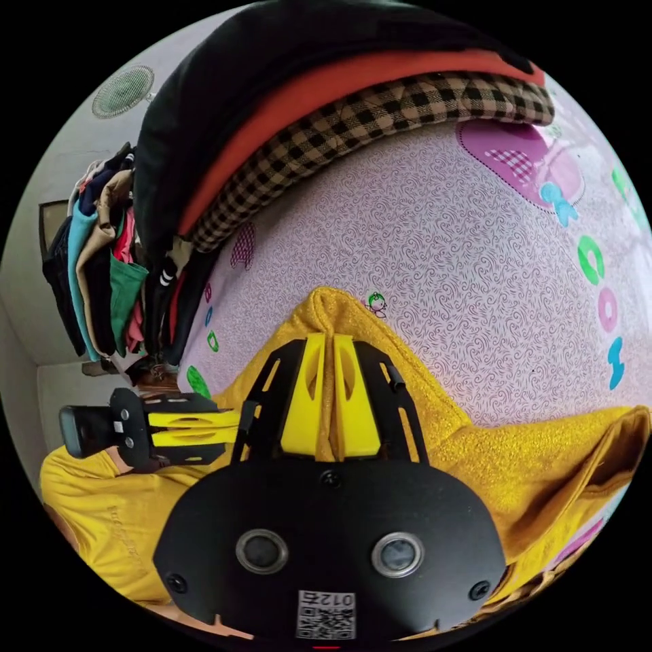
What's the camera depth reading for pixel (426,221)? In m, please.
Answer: 0.138 meters.
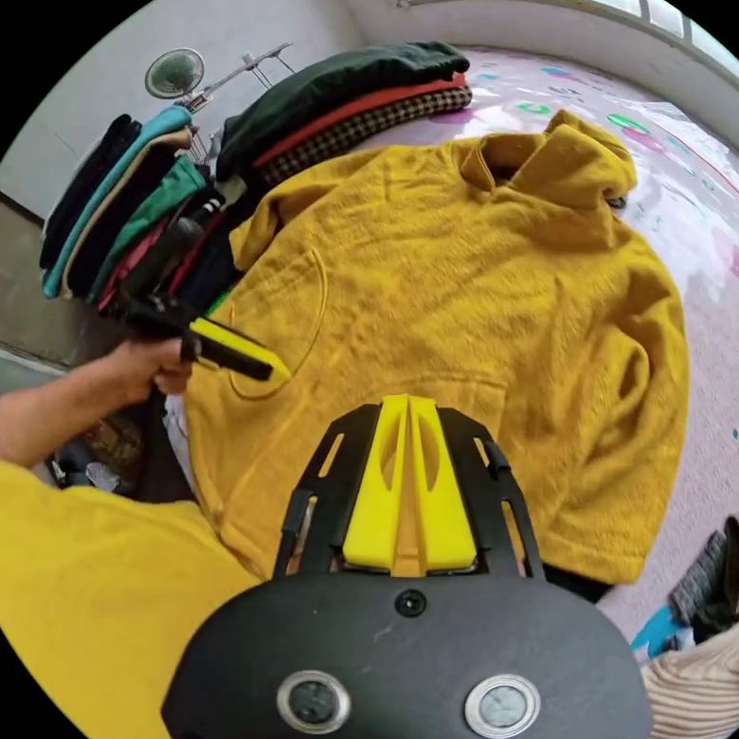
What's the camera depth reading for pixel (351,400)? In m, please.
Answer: 0.317 meters.
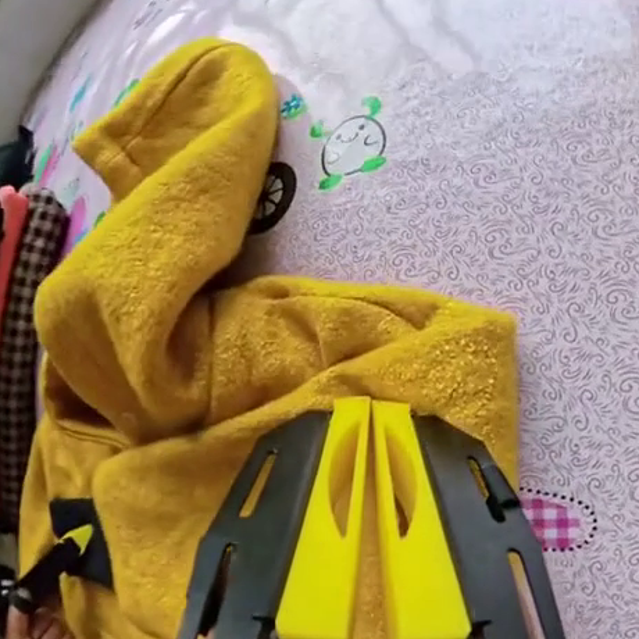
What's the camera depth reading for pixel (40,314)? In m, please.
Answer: 0.211 meters.
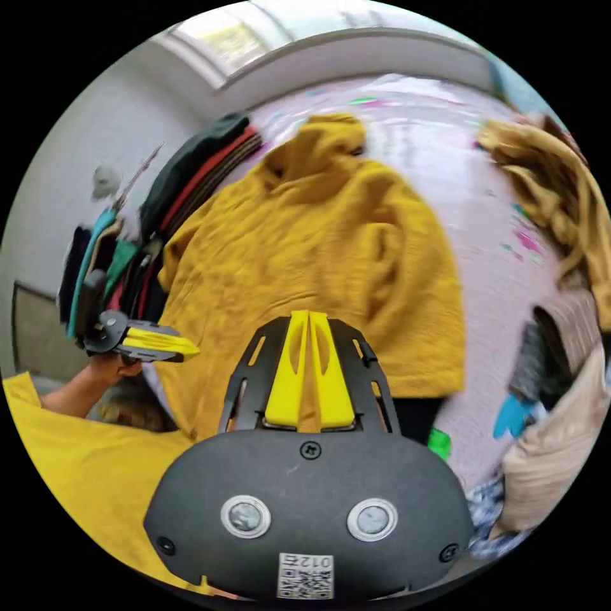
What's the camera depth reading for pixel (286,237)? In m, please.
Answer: 0.335 meters.
